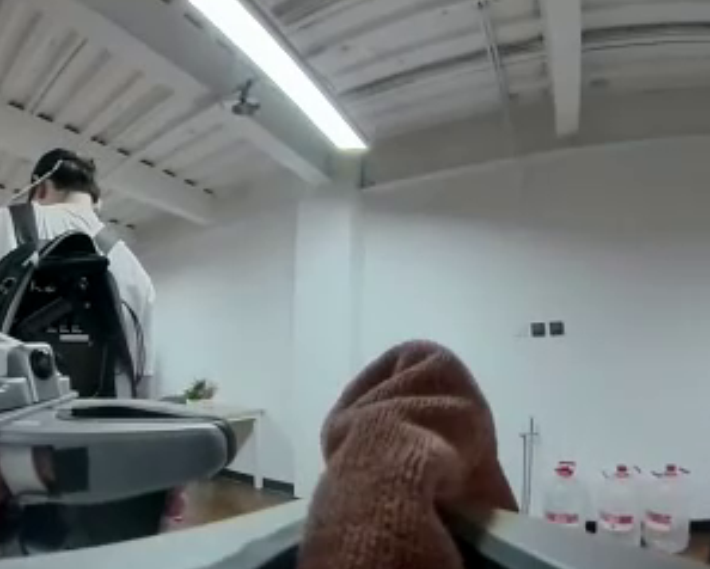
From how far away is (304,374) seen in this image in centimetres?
257.8

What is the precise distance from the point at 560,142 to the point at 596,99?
0.430 metres

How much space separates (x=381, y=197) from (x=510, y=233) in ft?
3.355

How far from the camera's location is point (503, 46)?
1839 mm

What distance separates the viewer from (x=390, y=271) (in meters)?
2.619

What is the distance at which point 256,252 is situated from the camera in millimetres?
3347

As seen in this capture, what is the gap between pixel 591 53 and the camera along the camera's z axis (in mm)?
1726

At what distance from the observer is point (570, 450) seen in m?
1.794

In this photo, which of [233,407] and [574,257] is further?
[233,407]

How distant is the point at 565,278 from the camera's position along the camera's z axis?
2029 millimetres

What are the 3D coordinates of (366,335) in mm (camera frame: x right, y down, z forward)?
(86, 373, 2605)

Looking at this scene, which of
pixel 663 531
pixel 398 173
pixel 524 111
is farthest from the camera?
pixel 398 173

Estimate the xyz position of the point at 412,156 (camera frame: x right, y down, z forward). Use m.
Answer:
(0.426, -0.981, 2.684)

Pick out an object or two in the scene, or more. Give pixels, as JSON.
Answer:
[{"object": "brown cloth", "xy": [388, 534]}]

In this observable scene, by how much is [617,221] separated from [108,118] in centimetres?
366.9

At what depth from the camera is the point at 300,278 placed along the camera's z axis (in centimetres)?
278.9

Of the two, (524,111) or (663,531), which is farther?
(524,111)

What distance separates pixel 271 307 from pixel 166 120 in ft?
5.683
